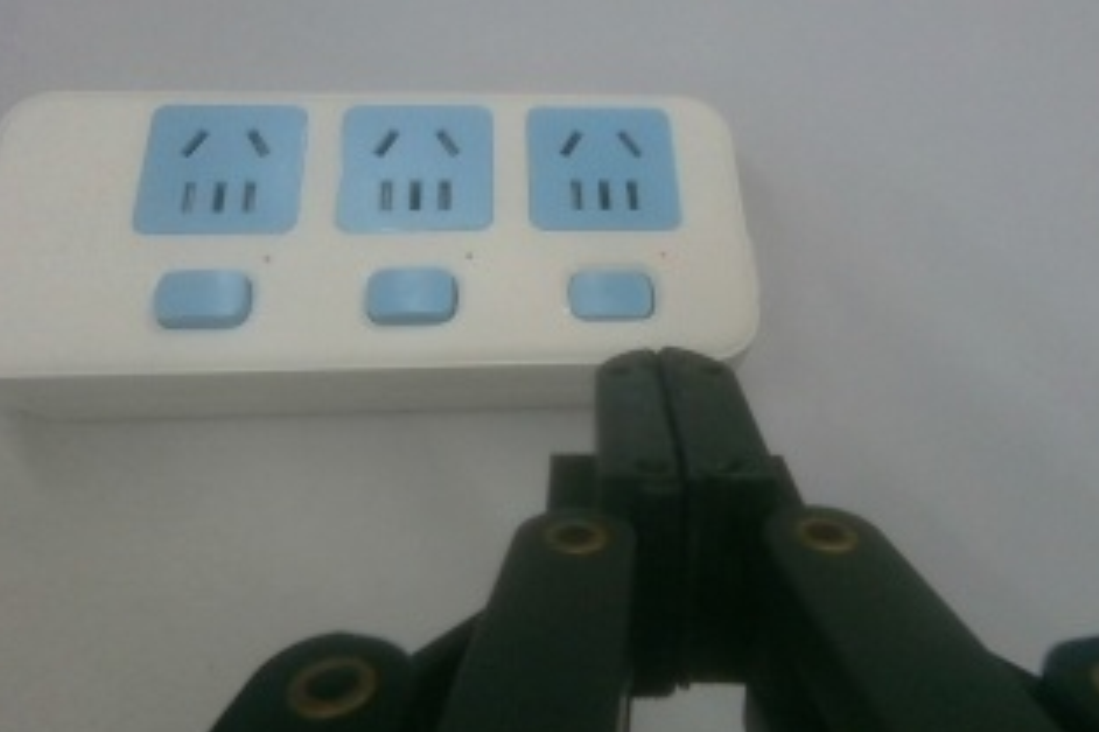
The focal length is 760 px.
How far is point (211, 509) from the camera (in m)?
0.17
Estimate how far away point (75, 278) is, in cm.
15.5
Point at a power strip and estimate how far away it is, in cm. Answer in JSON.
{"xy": [250, 253], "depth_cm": 16.0}
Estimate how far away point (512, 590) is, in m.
0.06
